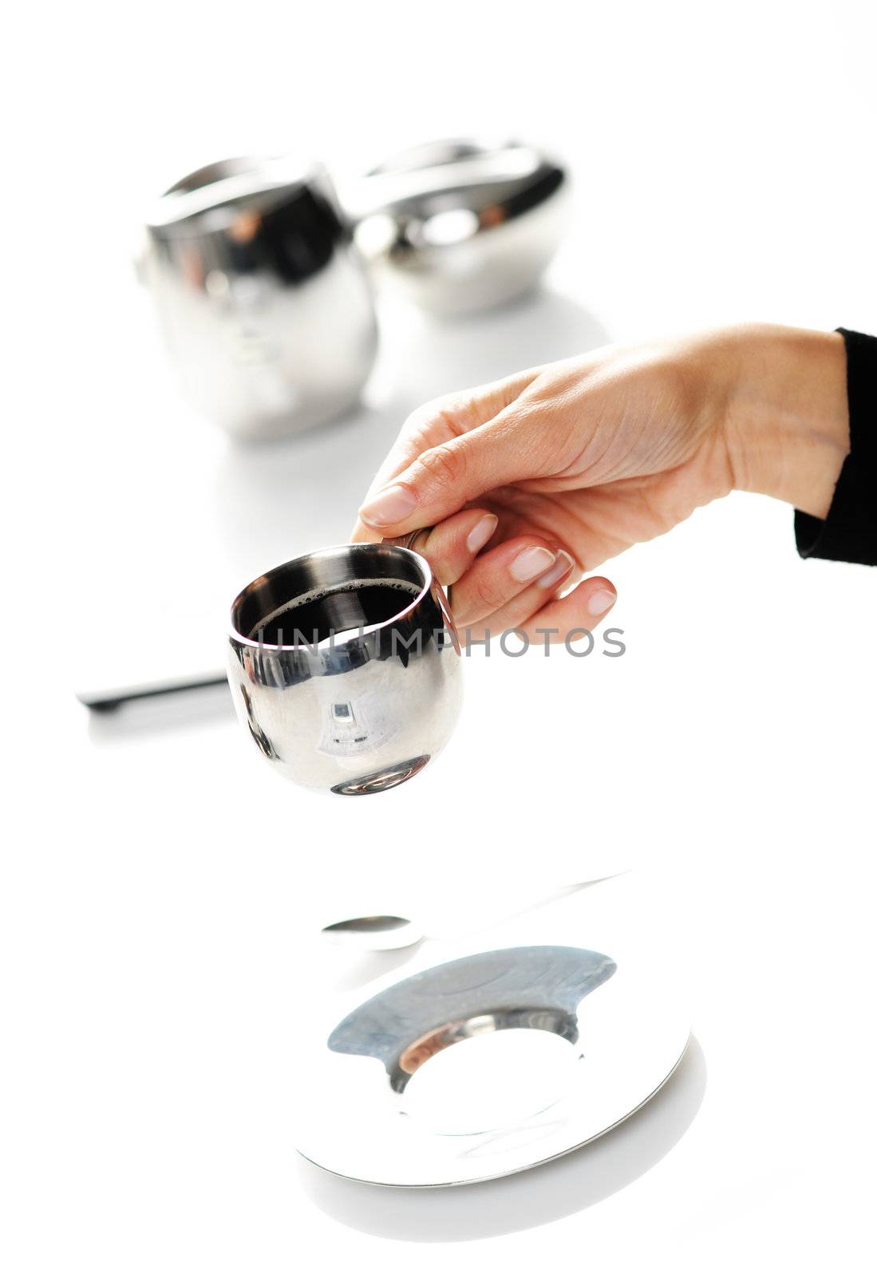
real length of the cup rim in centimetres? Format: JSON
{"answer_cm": 6.1}

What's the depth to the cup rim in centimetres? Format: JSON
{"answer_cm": 58.8}

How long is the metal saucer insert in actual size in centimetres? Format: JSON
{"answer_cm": 11.3}

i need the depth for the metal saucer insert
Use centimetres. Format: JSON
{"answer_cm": 61.1}

